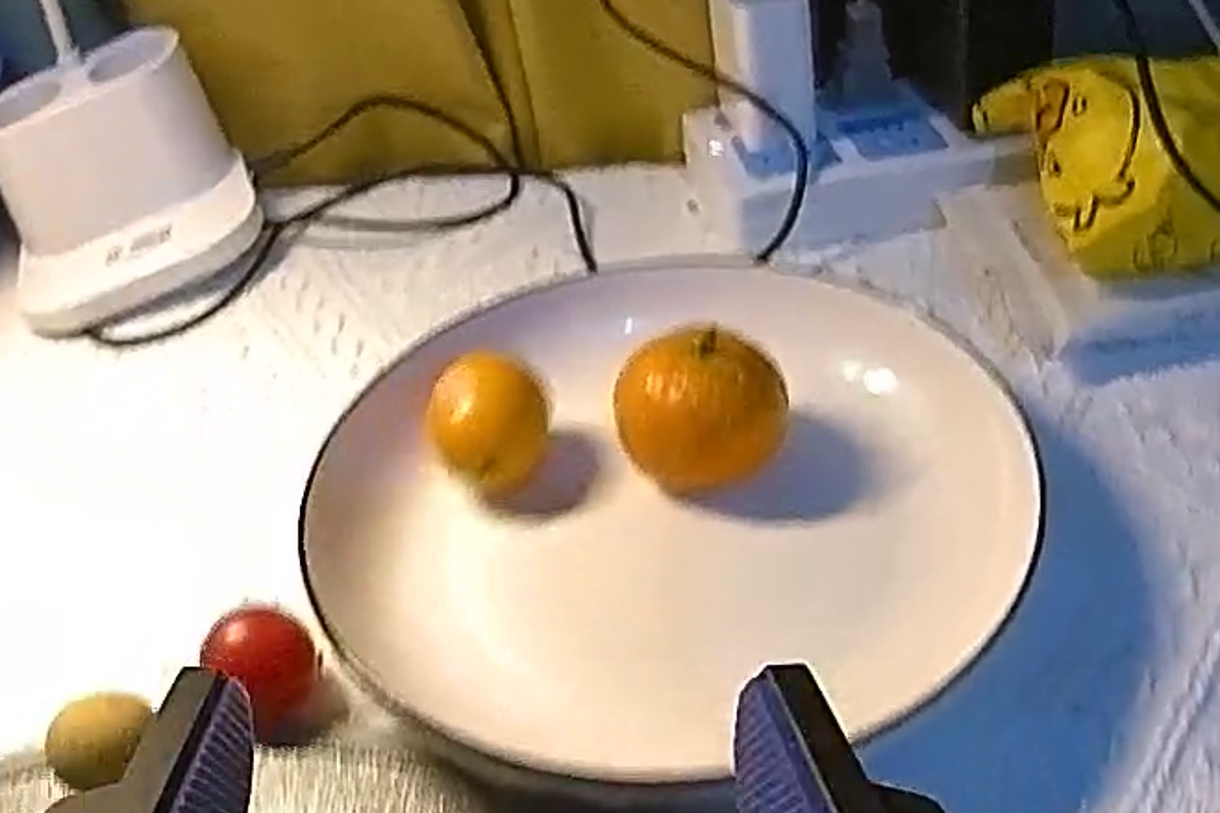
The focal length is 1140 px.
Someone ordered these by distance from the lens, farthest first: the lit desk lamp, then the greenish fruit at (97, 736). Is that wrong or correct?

Correct

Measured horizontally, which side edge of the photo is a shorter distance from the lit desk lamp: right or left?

Left

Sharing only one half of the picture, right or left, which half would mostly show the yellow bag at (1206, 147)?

Right

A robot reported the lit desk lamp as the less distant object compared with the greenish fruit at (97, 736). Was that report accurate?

No

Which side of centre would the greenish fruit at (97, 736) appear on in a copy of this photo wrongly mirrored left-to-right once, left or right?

Right

